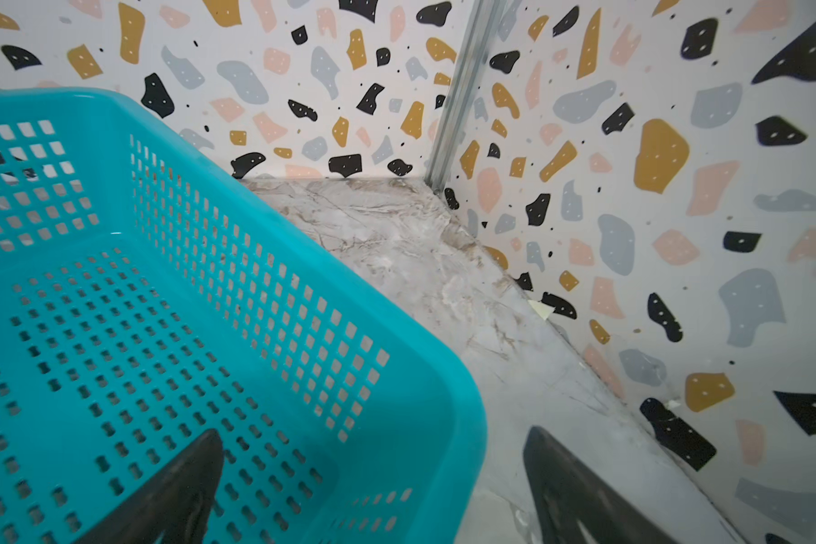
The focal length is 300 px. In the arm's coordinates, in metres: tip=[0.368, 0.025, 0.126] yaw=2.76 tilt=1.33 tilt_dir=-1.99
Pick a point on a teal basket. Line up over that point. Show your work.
Teal basket: pixel (149, 316)
Spot straight below the gripper: (343, 522)
Gap right in the image ~ -0.151 m
Gap up in the image ~ 0.113 m
Image right, in the arm's axes = (cos(yaw), sin(yaw)) = (cos(2.76), sin(2.76)) = (-0.928, 0.372)
Image up, in the arm's axes = (-sin(yaw), cos(yaw)) = (-0.372, -0.928)
Move = gap right * image right + gap up * image up = -0.151 * (-0.928, 0.372) + 0.113 * (-0.372, -0.928) = (0.098, -0.161) m
New position = tip + move = (0.368, 0.025) + (0.098, -0.161) = (0.466, -0.136) m
Length of the move = sqrt(0.098**2 + (-0.161)**2) = 0.188 m
Already lined up (within 0.02 m)? 0.188 >= 0.02, so no
